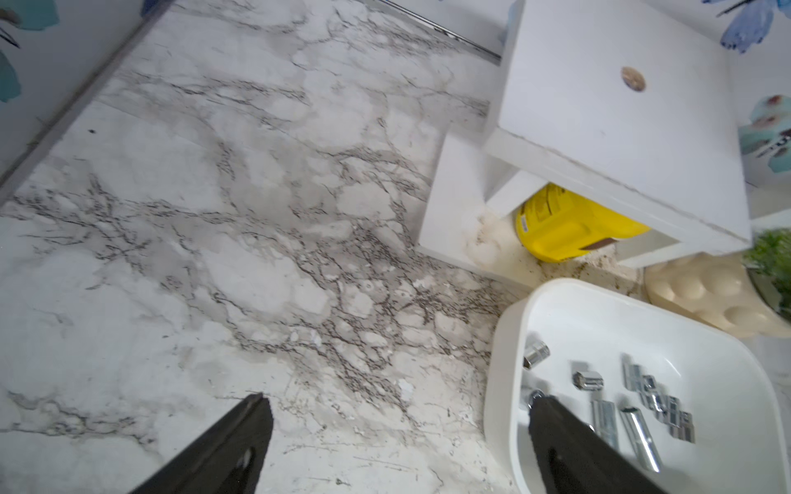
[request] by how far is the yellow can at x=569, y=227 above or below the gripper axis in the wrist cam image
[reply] Shift 0.3 centimetres up to line up.
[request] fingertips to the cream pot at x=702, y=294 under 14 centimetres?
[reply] nope
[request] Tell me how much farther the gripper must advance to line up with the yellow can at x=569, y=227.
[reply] The yellow can at x=569, y=227 is 14.8 centimetres ahead.
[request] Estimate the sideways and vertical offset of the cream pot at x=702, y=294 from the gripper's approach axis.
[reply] Go 27.9 centimetres right and 6.0 centimetres down.
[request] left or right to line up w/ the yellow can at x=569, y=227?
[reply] Right, as far as I can tell.
